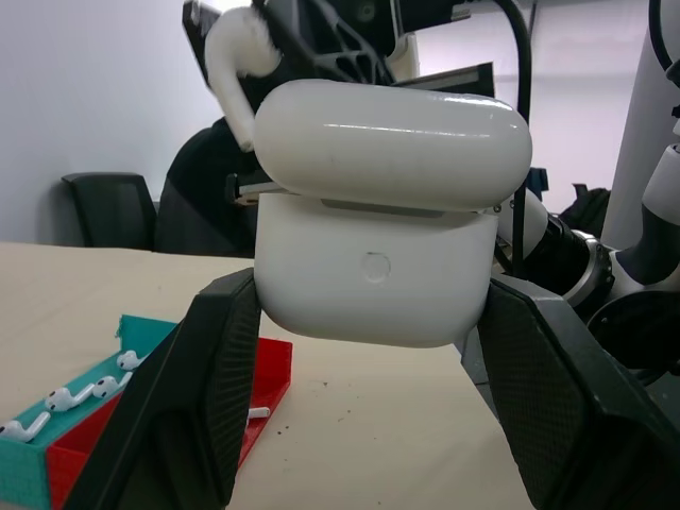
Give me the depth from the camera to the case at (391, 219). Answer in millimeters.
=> I'd estimate 83 millimeters.
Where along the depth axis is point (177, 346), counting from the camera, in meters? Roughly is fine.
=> The camera is 0.07 meters from point (177, 346).
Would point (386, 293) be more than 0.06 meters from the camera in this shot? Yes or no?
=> yes
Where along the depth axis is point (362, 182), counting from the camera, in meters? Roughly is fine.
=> That's 0.07 meters.
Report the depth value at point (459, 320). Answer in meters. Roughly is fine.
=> It's roughly 0.08 meters from the lens.
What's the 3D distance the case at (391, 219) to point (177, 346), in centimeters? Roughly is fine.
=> I'd say 5 centimeters.
